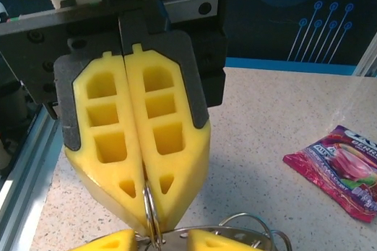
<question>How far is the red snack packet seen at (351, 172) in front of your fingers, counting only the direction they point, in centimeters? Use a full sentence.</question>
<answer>The red snack packet seen at (351, 172) lies ahead of the gripper tips, along the gripper axis, by 24.8 centimeters.</answer>
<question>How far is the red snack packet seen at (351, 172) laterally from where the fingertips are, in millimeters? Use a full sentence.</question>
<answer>Measured sideways from the fingers, the position of the red snack packet seen at (351, 172) is 257 millimeters right.</answer>
